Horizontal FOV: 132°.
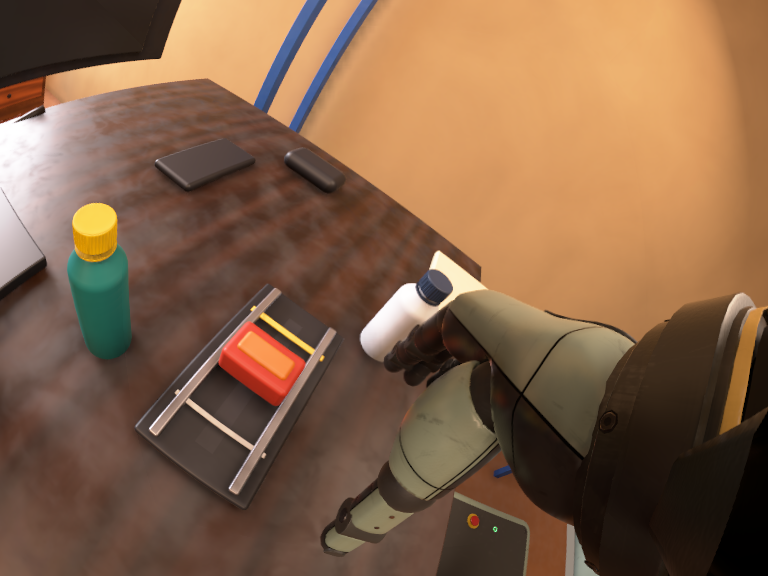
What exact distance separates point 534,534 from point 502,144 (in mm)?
1608

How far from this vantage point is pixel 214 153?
0.382 m

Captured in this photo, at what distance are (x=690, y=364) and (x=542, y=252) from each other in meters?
1.035

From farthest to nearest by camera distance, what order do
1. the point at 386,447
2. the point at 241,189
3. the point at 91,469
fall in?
the point at 241,189 > the point at 386,447 > the point at 91,469

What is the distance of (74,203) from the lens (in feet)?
0.738

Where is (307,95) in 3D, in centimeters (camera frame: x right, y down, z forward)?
(-22.3, -56.0, 84.2)

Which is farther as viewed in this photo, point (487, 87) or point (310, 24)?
point (487, 87)

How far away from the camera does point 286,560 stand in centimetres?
16.3

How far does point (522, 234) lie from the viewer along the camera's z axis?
0.946m

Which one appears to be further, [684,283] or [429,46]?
[684,283]

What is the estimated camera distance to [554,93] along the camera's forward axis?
704 millimetres

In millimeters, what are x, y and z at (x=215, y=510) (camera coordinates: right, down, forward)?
(-109, 144, 163)

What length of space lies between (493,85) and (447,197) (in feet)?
1.181

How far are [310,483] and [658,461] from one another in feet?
0.780

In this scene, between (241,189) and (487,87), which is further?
(487,87)

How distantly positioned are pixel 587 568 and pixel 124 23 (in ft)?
2.688

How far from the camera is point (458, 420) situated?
82mm

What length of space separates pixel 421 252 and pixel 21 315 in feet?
1.700

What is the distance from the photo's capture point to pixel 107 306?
145 millimetres

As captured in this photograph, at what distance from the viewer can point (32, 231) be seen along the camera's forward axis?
0.179m

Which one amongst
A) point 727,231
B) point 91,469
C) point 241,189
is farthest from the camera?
point 727,231

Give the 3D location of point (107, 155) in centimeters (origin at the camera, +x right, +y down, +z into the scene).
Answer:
(-33.6, -16.1, 28.4)

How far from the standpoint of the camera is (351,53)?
2.600 ft
